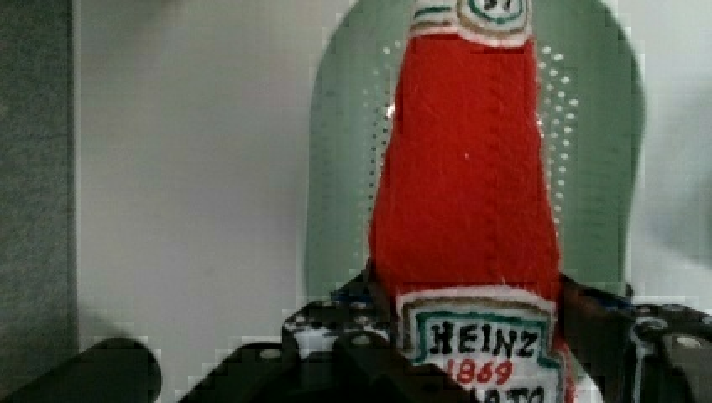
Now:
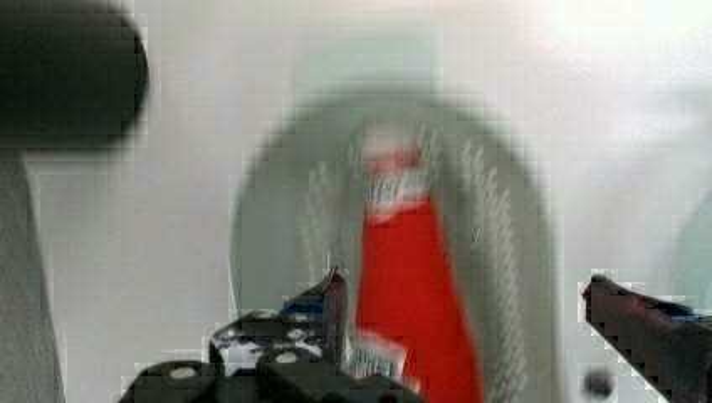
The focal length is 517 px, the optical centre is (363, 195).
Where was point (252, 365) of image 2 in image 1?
on the gripper
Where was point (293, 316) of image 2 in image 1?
on the gripper
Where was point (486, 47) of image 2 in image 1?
hidden
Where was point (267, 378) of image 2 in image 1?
on the gripper
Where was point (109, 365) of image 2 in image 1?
out of view
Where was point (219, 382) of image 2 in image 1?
on the gripper
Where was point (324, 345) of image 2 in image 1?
on the gripper
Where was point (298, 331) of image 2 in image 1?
on the gripper
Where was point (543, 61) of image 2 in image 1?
hidden
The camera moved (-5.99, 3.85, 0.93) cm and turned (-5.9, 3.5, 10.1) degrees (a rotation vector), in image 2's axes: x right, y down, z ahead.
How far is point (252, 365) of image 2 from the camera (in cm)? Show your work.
Match in image 1: it moves with the camera, so can't triangulate
Depth by eye ≈ 10.5 cm
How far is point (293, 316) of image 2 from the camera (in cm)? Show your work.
Match in image 1: it moves with the camera, so can't triangulate
Depth by eye ≈ 12.4 cm
